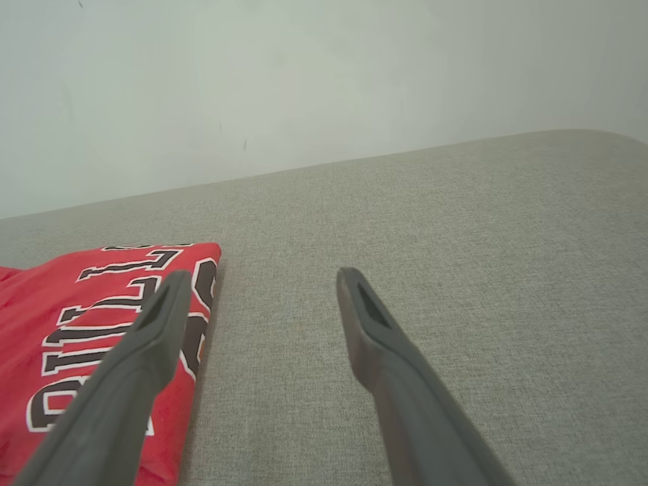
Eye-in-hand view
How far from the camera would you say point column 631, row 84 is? 59.6 cm
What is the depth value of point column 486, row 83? 59.1 cm
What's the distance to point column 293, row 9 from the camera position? 53.3 cm
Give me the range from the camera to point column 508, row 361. 19.5 cm
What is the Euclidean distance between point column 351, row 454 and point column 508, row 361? 9.4 cm
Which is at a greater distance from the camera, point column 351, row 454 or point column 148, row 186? point column 148, row 186
